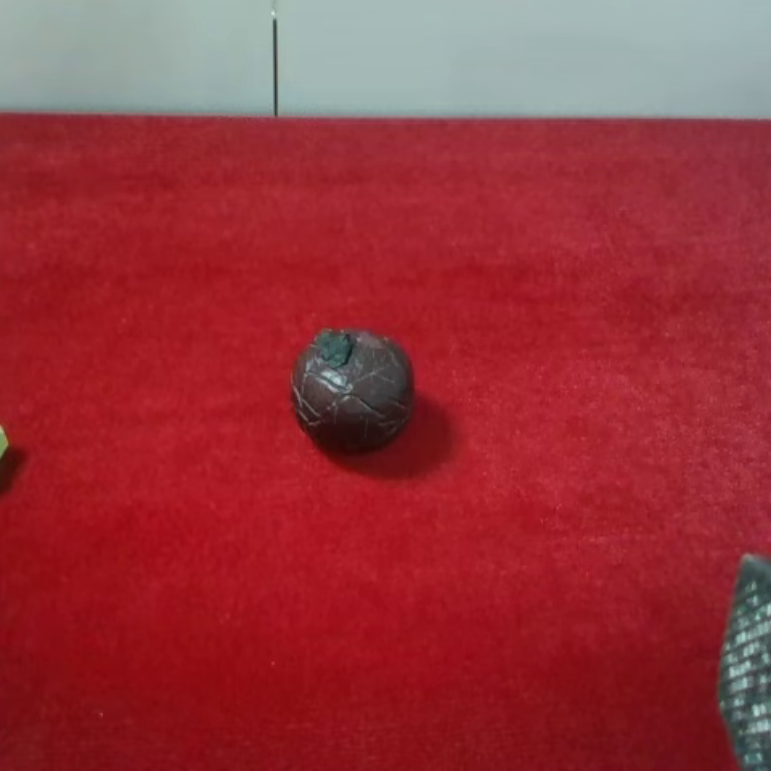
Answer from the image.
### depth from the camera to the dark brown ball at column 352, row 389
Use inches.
About 17.1in.

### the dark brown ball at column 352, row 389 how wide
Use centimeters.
Roughly 5.5cm.

